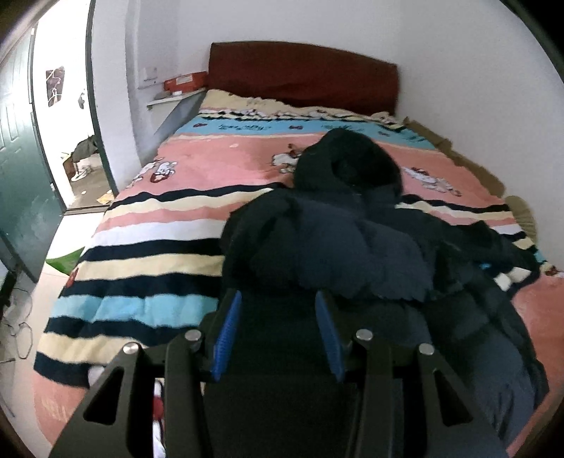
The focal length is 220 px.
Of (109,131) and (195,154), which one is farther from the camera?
(109,131)

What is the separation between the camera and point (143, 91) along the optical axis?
85.3 centimetres

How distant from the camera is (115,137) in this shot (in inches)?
34.28

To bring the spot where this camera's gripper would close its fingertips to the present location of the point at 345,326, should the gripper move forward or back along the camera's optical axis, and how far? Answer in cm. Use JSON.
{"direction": "back", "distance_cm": 4.9}

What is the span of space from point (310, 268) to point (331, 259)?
3.0cm

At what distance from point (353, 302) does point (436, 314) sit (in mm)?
132

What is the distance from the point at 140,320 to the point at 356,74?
1.81 metres

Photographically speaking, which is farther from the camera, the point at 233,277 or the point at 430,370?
the point at 233,277

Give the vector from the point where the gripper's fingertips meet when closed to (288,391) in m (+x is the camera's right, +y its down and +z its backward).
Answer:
(0.009, 0.110, -0.034)

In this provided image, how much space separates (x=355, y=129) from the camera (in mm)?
1077

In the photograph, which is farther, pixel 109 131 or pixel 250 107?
pixel 250 107

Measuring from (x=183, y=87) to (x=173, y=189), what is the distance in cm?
108.8

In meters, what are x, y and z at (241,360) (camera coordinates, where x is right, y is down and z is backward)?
(-0.037, 0.125, -0.190)

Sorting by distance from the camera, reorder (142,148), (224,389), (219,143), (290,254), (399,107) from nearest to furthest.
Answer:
1. (224,389)
2. (290,254)
3. (219,143)
4. (142,148)
5. (399,107)

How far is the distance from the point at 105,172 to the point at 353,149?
4.538 feet

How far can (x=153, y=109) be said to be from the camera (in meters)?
0.99

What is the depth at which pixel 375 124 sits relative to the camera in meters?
1.18

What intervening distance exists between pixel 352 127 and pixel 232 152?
2.564 ft

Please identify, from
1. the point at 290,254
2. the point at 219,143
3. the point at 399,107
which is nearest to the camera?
the point at 290,254

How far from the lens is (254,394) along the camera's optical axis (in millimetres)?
162

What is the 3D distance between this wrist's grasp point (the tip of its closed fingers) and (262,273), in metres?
0.12

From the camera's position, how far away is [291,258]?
25.2cm

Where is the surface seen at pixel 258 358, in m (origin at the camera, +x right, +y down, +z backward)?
(-0.021, 0.123, -0.193)

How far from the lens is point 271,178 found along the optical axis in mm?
539

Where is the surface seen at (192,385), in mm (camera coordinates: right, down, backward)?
(-26, 46, -51)

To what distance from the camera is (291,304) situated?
9.54 inches

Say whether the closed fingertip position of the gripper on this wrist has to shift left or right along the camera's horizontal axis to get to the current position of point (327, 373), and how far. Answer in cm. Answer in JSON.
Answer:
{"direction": "right", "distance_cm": 4.8}
